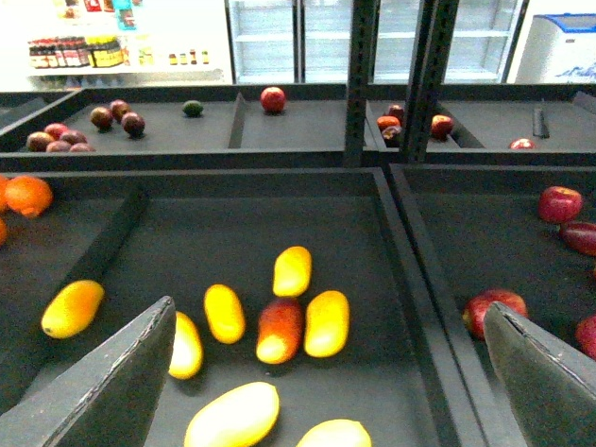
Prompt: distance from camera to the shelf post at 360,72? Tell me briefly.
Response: About 81.0cm from the camera.

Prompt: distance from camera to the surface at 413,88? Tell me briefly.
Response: About 85.9cm from the camera.

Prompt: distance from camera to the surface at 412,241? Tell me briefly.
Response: About 68.7cm from the camera.

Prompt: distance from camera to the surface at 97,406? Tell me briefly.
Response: About 6.6cm from the camera.

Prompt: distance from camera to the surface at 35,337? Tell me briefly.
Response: About 55.5cm from the camera.

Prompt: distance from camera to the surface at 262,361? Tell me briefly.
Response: About 55.0cm from the camera.

